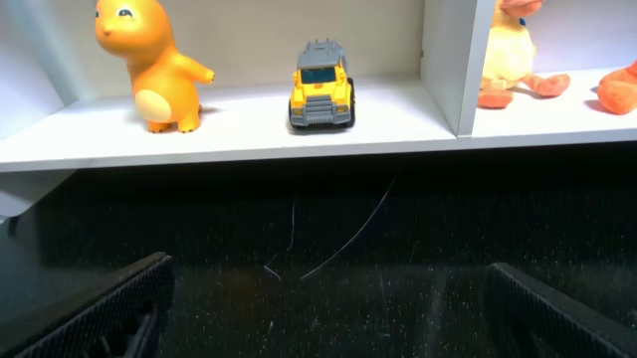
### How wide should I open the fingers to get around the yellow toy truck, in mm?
57

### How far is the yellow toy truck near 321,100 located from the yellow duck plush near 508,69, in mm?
209

